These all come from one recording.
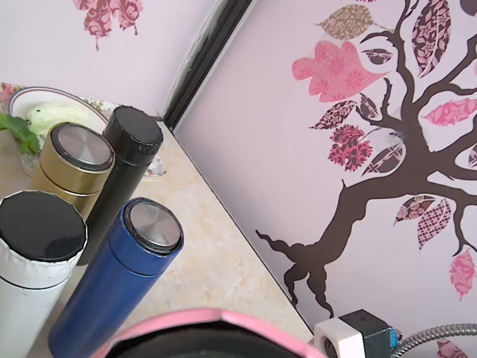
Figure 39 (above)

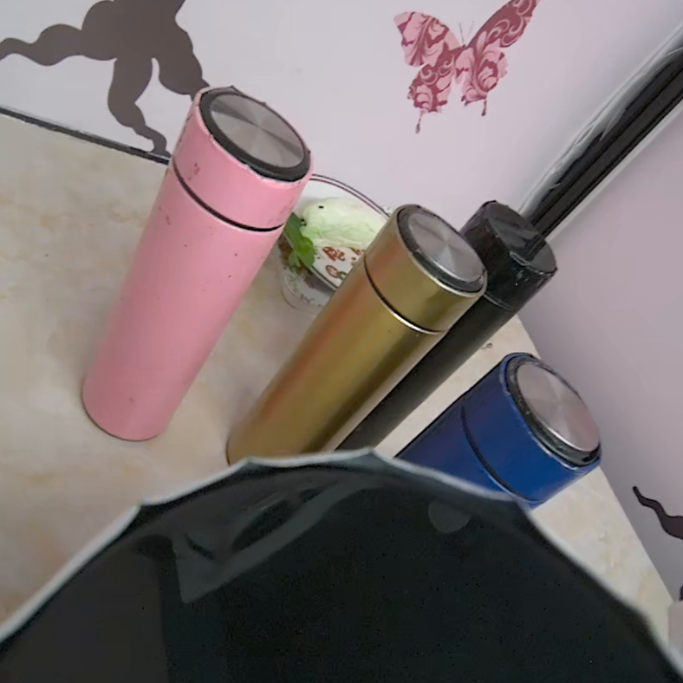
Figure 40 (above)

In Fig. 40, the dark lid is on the right.
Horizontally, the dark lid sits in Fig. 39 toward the left.
